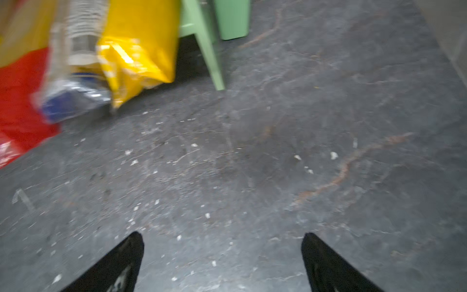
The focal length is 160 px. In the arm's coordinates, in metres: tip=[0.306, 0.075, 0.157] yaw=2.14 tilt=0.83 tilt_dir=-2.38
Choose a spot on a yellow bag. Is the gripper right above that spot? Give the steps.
Yellow bag: at (141, 50)
Going straight down, the gripper lands at: (242, 220)
Gap right in the picture ≈ -0.058 m
Gap up in the picture ≈ 0.125 m
Picture right, in the arm's axes = (cos(yaw), sin(yaw)) = (cos(2.14), sin(2.14)) = (-0.539, 0.842)
Picture up, in the arm's axes = (-sin(yaw), cos(yaw)) = (-0.842, -0.539)
Move = gap right * picture right + gap up * picture up = -0.058 * (-0.539, 0.842) + 0.125 * (-0.842, -0.539) = (-0.074, -0.116) m
New position = tip + move = (0.306, 0.075) + (-0.074, -0.116) = (0.232, -0.041) m
Distance to move = sqrt((-0.074)^2 + (-0.116)^2) = 0.138 m
Lined up (within 0.02 m)? 0.138 >= 0.02, so no
